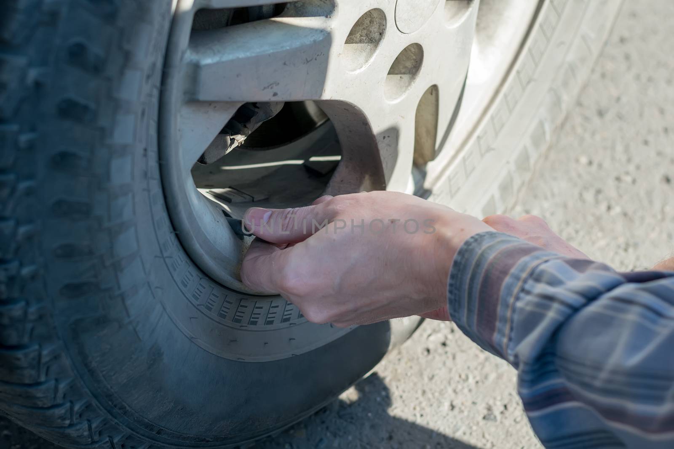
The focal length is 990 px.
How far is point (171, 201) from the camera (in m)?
0.812
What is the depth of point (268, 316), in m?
0.967
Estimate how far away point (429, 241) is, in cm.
80.6
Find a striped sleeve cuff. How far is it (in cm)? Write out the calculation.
Position in the image: (490, 285)
Opposite edges: (474, 341), (506, 234)
Size in pixels = √((506 − 474)² + (341 − 234)²) = 112 px
Physical size ≈ 8.5 cm
Distance = focal length × physical size / size in pixels = 990 × 8.5 / 112 = 75.1 cm
